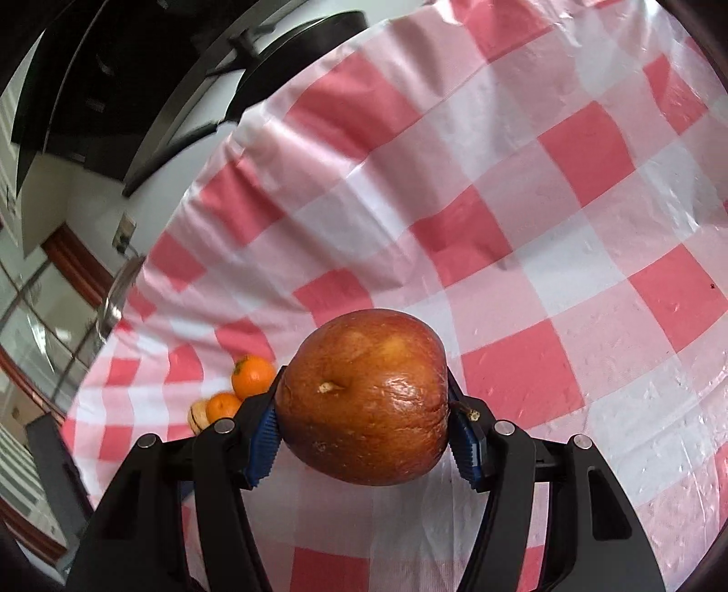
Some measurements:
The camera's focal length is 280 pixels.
what's the real distance the point at x=483, y=122 to the big reddish-brown apple seen at x=364, y=400
15.7 cm
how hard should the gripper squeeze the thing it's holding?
gently, just enough to hold it
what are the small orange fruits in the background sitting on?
They're sitting on the checked tablecloth.
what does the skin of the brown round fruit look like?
It's shiny and a bit wrinkled, with a small pale mark on it.
The point at x=483, y=122 closer than 20 cm to the lens? Return a boolean.
True
